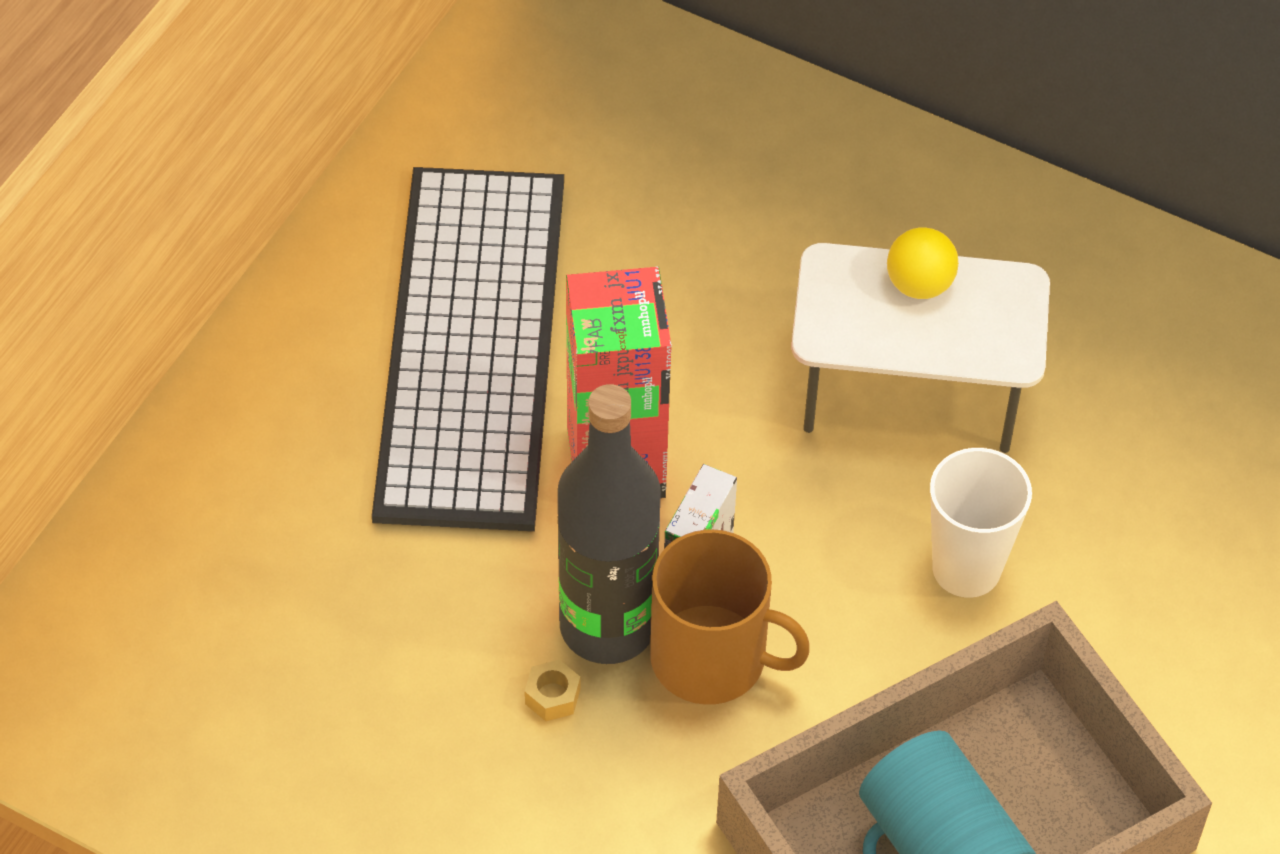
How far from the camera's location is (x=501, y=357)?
8.654 feet

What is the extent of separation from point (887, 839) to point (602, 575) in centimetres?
29.2

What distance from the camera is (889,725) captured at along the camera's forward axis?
2.42 metres

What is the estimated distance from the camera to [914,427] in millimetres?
2624

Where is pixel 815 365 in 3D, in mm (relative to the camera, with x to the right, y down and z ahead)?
(138, -48, 2529)

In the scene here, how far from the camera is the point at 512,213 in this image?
2.72 metres

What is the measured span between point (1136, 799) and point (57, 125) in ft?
3.11

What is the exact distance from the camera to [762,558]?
2.42 metres

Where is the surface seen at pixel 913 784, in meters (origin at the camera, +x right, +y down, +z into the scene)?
(0.198, 0.259, 2.325)

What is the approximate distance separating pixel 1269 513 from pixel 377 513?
0.71m

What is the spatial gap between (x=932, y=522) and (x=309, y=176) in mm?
641

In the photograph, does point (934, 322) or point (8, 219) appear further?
point (934, 322)

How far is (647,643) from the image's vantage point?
2.50 meters

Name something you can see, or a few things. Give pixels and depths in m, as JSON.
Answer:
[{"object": "keyboard", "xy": [470, 351], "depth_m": 2.644}, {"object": "ball", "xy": [922, 263], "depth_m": 2.517}]

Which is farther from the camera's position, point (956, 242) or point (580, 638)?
point (956, 242)

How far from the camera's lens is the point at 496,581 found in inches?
99.81

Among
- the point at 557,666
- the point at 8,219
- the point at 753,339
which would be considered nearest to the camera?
the point at 8,219

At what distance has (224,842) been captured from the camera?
2402mm
